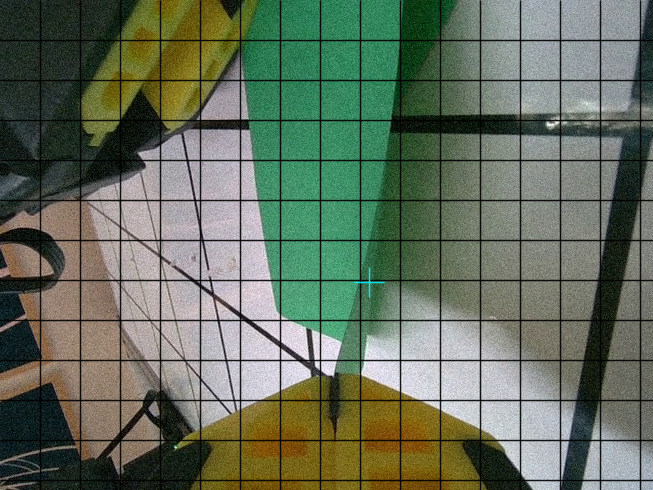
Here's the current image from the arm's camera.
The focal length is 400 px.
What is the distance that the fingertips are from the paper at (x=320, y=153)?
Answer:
71 mm
